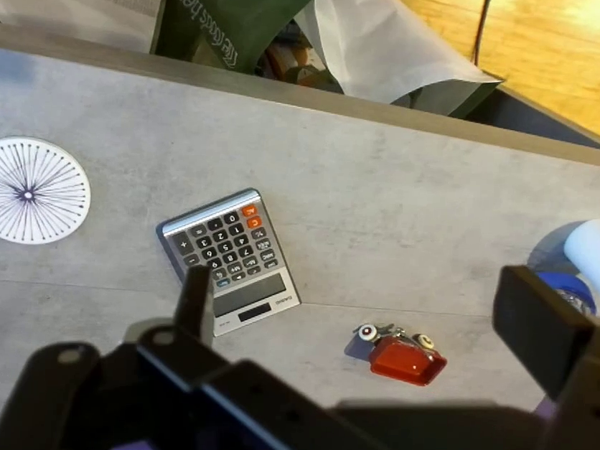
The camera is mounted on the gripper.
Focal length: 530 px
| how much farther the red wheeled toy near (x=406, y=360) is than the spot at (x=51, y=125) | 24.5 cm |
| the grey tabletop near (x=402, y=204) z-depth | 55.7 cm |
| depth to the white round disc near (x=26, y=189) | 43.6 cm |
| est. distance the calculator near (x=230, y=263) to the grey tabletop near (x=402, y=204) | 18.9 cm |
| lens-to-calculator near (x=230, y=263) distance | 51.9 cm |
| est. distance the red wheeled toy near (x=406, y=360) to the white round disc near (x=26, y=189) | 47.1 cm |
